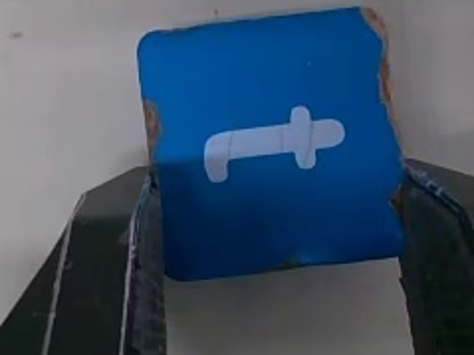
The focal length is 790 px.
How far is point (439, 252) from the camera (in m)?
0.08
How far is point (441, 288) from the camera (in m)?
0.08
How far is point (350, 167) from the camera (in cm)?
9.5
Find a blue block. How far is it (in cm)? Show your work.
Pixel: (274, 153)
Edge pixels: (259, 20), (288, 266)
Span in pixels = sqrt((288 - 259)^2 + (266 - 20)^2) = 248 px
True span: about 3.1 cm
Distance from the camera = focal length * true span / span in pixels = 790 * 3.1 / 248 = 9.9 cm
